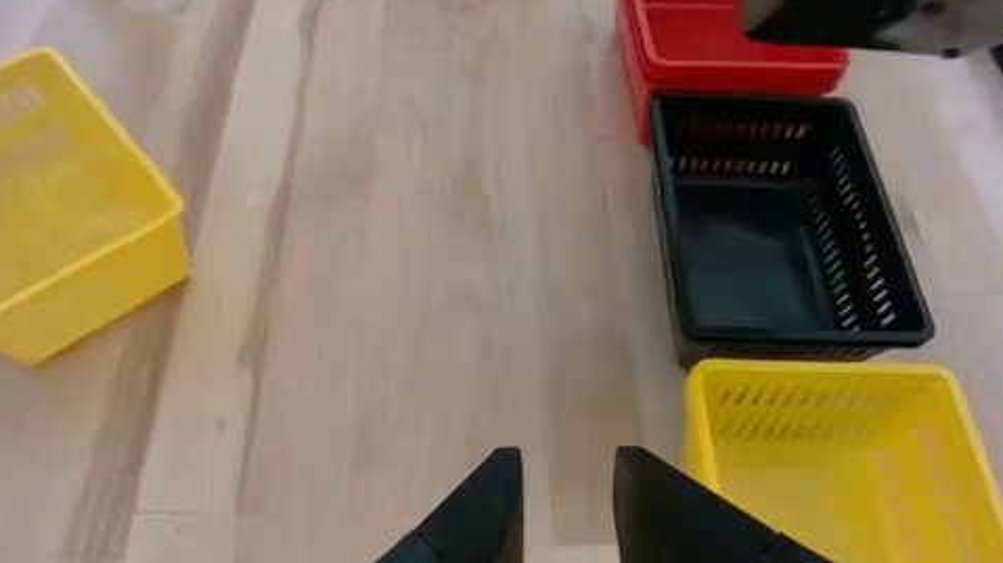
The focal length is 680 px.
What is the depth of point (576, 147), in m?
0.417
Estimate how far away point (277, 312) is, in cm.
34.9
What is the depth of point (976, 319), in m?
0.366
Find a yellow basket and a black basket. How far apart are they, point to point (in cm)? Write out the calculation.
Yellow basket: at (21, 208), depth: about 37.2 cm
Black basket: at (784, 256), depth: about 37.9 cm
Gap across the image: about 42.5 cm
Depth gap = 37.9 - 37.2 = 0.7 cm
Distance = sqrt(gap across the image^2 + depth gap^2) = sqrt(42.5^2 + 0.7^2) = 42.5 cm
